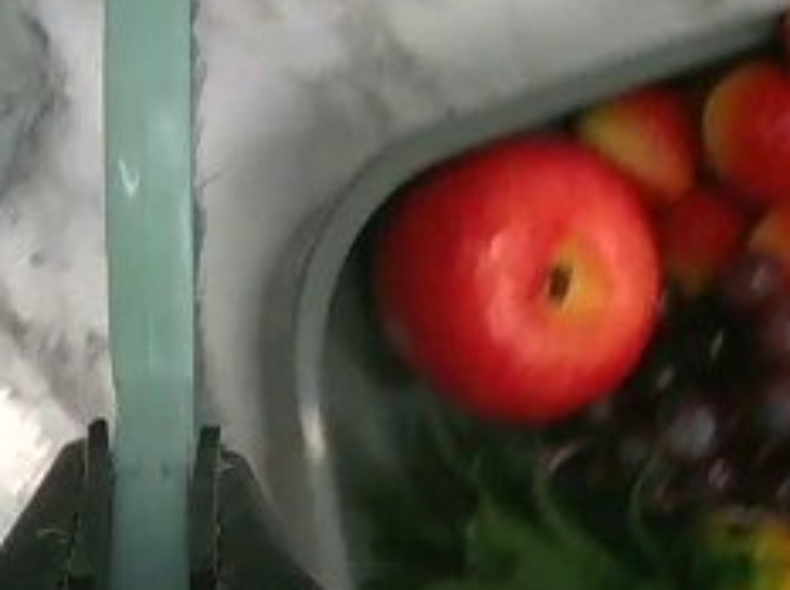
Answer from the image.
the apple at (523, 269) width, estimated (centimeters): 8
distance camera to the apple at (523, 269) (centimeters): 34
